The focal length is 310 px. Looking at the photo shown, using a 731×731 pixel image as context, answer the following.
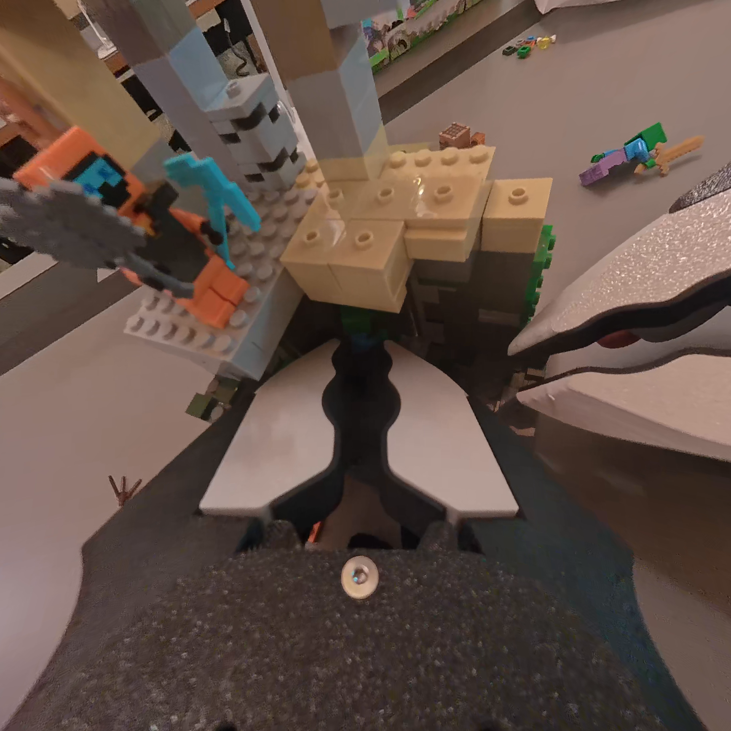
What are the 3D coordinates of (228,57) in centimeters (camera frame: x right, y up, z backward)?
(-109.2, 244.8, -243.9)

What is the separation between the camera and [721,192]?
7.7cm

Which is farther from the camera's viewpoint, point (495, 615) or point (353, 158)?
point (353, 158)

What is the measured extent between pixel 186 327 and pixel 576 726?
0.338 feet

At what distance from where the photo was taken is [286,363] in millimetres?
113

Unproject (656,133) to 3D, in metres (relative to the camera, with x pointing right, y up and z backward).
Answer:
(0.166, 0.132, -0.175)

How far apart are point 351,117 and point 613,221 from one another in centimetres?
17.7

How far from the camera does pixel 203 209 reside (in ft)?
0.27

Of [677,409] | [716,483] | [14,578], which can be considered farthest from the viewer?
[14,578]

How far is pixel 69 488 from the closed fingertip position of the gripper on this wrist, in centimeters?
22.1

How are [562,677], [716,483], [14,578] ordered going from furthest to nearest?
1. [14,578]
2. [716,483]
3. [562,677]

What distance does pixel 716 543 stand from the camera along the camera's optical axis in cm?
10.8

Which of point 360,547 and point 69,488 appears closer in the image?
point 360,547

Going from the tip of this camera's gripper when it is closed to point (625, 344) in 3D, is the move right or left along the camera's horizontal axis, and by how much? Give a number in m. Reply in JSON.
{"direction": "right", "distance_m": 0.103}

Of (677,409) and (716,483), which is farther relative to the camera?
(716,483)

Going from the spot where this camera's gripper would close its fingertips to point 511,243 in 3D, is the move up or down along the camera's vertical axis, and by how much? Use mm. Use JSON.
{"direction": "up", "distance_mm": 26}

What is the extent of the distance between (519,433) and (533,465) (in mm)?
74

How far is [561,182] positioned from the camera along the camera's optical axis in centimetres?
19.7

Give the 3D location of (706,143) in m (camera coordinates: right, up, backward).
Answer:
(0.198, 0.129, -0.178)

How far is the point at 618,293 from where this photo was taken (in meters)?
0.09

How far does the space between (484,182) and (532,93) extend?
25.5 cm

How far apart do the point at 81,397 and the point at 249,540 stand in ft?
0.88

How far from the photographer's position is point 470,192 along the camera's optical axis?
7.7cm

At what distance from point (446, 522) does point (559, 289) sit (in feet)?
0.51

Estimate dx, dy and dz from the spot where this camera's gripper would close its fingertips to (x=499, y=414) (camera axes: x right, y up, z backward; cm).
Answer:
(6.5, -3.3, -0.2)

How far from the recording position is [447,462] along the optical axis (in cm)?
7.3

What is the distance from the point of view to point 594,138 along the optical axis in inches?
8.06
